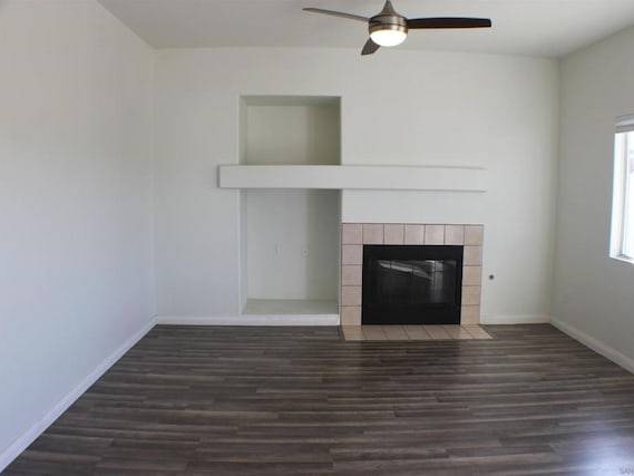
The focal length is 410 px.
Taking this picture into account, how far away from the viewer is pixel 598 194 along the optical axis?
136 inches

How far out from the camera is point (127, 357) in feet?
10.8

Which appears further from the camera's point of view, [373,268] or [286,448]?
[373,268]

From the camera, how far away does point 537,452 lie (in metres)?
2.14

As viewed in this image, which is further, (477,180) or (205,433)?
(477,180)

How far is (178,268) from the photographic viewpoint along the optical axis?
3964 millimetres

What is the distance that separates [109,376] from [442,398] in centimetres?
232

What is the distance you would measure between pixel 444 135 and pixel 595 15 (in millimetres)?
1403

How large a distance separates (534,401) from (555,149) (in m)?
2.51

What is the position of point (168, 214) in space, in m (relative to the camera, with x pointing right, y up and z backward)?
(-1.41, 0.22, -3.92)

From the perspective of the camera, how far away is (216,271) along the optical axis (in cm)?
398

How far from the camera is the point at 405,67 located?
151 inches

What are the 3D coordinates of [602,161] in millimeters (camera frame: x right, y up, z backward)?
(2377, 640, -3410)

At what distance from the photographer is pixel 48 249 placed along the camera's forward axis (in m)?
2.33

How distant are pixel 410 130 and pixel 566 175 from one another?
5.01ft

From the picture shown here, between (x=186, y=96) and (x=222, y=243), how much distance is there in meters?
1.42

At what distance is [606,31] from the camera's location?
3217 millimetres

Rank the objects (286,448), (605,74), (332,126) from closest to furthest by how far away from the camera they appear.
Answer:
(286,448), (605,74), (332,126)

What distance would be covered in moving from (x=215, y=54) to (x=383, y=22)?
2063 mm

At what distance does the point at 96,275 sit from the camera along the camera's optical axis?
9.42 feet

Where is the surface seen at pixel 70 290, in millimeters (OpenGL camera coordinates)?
(-1531, -326, -2559)

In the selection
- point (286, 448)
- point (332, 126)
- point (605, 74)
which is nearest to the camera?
point (286, 448)
